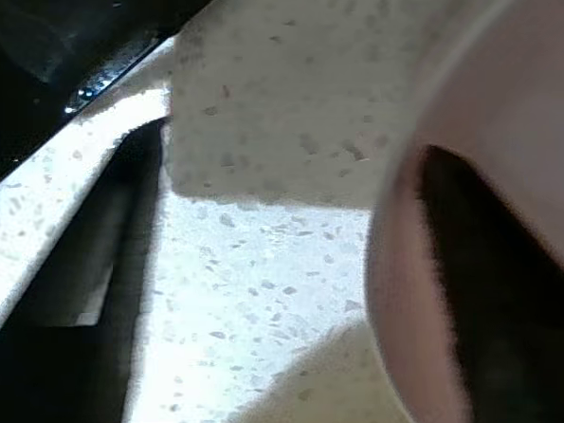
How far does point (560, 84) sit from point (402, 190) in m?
0.039

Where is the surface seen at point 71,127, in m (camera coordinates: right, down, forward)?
(-0.047, -0.019, 0.134)

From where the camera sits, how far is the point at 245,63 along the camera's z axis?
0.419 feet

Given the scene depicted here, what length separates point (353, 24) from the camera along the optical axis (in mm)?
124

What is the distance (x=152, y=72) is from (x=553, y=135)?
0.088 m

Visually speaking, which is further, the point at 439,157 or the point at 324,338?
the point at 324,338

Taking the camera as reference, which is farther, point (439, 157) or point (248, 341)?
point (248, 341)

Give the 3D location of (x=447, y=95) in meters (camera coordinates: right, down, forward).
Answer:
(0.035, -0.025, 0.132)

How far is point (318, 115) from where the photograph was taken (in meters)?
0.133

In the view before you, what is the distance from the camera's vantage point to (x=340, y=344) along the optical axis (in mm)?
163

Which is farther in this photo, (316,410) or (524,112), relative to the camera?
(316,410)

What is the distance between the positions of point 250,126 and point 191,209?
0.025 m

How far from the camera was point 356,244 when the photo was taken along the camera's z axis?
14.9 centimetres

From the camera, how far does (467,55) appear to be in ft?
0.417

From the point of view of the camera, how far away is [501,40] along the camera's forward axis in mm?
126

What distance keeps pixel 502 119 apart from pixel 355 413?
3.51 inches

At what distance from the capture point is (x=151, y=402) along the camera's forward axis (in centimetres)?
17.4

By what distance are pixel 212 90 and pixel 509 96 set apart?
0.063 meters

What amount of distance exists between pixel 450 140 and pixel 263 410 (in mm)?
90

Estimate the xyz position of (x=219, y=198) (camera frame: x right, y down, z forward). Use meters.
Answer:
(-0.015, -0.003, 0.143)

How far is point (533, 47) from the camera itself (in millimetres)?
127
